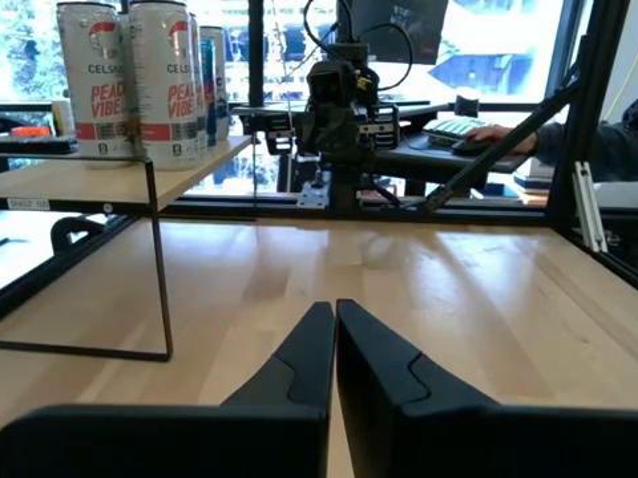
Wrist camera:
The z-distance from the camera to the surface at (452, 207) is 78.3 centimeters.
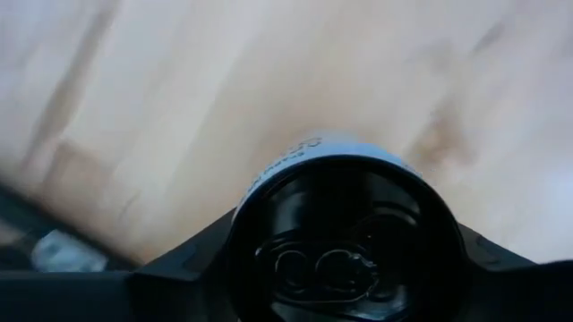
The z-distance from the camera to the surface at (98, 208) is 23.7 centimeters.
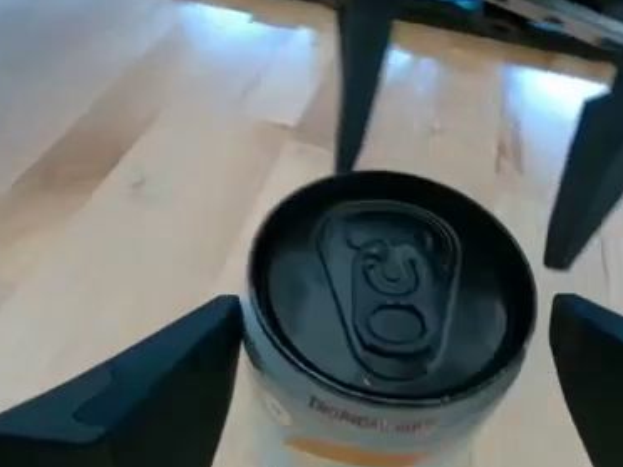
The z-distance from the camera to the surface at (66, 300) is 27.4 centimeters.
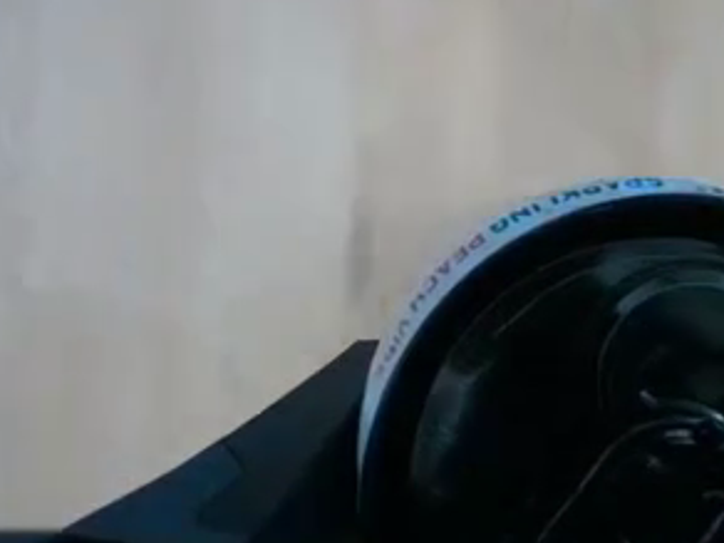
The z-distance from the camera to the surface at (283, 251) is 24.2 centimeters.
